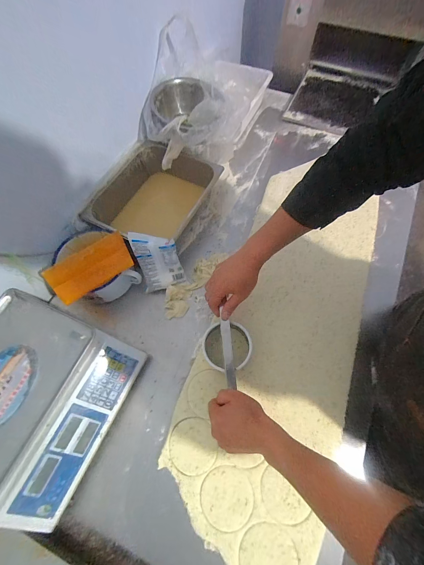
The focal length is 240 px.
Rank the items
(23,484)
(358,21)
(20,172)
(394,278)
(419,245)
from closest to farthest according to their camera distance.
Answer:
(23,484)
(20,172)
(394,278)
(358,21)
(419,245)

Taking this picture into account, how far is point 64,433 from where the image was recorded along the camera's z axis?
44.5 cm

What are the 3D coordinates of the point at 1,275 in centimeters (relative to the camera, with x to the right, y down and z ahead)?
(-49.0, -1.7, 56.5)

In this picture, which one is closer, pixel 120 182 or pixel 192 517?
pixel 192 517

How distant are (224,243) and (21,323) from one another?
0.51 meters

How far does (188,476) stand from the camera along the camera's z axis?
470 millimetres

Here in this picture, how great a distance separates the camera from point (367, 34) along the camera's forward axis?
2.900 ft

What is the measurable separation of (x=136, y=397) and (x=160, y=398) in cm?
5.2

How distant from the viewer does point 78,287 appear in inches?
21.08

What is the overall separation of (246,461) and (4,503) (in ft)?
1.37

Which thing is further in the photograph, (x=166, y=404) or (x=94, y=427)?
(x=166, y=404)

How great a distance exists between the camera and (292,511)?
17.63 inches

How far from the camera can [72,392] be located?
1.506ft

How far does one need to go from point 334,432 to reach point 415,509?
8.96 inches

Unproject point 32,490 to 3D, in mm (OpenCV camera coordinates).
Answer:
(-308, 357, 418)

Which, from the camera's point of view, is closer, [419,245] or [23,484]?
[23,484]

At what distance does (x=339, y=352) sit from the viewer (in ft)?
1.85

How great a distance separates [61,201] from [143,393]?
1.604 feet

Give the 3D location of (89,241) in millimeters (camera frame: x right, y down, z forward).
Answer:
(-299, -100, 594)

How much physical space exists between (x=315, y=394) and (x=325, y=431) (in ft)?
0.23

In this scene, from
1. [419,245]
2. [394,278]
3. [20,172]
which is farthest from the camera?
[419,245]

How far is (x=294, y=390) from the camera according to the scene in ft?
1.75

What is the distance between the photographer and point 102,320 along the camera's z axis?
0.60 meters
